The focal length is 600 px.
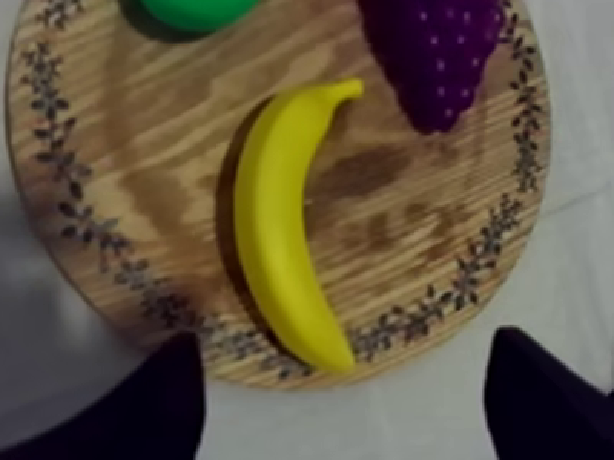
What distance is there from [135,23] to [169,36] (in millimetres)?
20

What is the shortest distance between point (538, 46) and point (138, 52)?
267 mm

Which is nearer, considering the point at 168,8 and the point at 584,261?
the point at 168,8

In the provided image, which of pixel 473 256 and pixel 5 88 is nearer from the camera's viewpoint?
pixel 5 88

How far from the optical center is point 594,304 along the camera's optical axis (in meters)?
0.401

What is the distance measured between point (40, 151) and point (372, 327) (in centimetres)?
20.0

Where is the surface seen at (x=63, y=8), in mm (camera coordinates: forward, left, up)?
(268, 124, 112)

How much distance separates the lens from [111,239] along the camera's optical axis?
0.283 m

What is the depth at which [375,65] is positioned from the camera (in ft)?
1.125

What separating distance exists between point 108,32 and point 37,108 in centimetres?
5.3

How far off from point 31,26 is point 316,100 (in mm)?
153

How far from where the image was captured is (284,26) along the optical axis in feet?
1.058

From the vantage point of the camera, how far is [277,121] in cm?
28.8

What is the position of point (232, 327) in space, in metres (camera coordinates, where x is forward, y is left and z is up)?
(0.303, 0.039, -0.050)

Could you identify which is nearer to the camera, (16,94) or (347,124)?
(16,94)

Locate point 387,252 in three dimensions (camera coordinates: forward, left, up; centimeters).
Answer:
(33.9, -4.6, -1.3)

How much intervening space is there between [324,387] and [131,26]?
0.717ft

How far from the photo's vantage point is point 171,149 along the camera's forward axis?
0.301 m

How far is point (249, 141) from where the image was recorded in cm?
29.1

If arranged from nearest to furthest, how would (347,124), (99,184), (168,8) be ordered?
(168,8) < (99,184) < (347,124)

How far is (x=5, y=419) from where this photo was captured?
27.0 cm

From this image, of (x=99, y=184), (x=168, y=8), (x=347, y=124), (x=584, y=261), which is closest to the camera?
(x=168, y=8)

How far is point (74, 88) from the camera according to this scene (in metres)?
0.275
